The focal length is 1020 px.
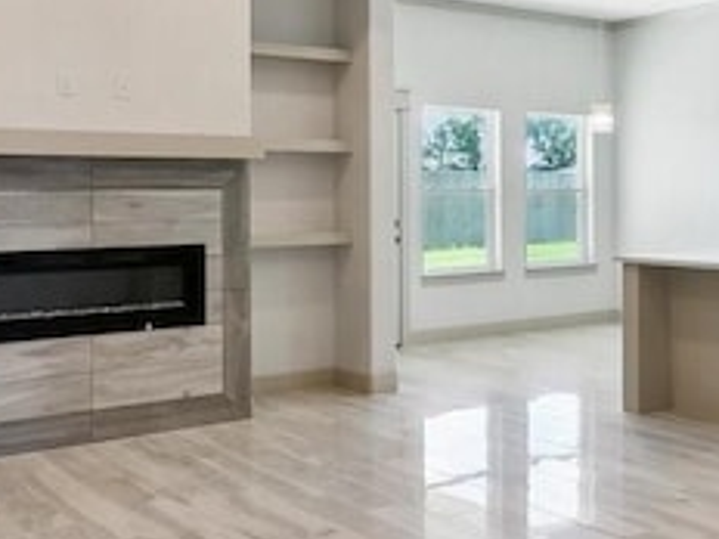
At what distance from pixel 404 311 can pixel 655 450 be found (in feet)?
12.5

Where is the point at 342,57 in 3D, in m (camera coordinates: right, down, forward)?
(-0.10, -1.38, 6.57)

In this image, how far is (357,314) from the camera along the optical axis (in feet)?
21.9

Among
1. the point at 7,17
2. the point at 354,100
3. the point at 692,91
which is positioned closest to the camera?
the point at 7,17

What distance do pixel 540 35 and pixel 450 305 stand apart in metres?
2.76

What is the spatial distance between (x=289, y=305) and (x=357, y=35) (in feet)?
5.94

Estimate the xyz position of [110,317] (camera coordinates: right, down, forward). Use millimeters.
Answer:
(-1306, 238, 5613)

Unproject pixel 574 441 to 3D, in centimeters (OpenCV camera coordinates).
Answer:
(112, 88, 530)

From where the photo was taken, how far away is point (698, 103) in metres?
9.27

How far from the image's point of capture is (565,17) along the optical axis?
31.6 ft

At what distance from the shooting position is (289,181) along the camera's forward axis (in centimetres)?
674

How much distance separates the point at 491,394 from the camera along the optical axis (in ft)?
21.4

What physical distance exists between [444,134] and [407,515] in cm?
529

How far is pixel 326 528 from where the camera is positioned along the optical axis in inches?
160

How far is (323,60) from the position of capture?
6606 millimetres

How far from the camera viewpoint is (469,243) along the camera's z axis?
918 centimetres

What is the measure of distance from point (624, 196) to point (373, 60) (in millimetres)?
4535

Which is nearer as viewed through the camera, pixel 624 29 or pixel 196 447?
pixel 196 447

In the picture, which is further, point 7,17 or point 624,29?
point 624,29

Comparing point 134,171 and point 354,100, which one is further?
point 354,100

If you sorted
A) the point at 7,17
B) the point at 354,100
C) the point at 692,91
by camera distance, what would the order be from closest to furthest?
the point at 7,17 < the point at 354,100 < the point at 692,91

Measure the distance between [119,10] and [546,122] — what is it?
5.20 metres

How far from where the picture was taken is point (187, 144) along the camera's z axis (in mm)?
5601
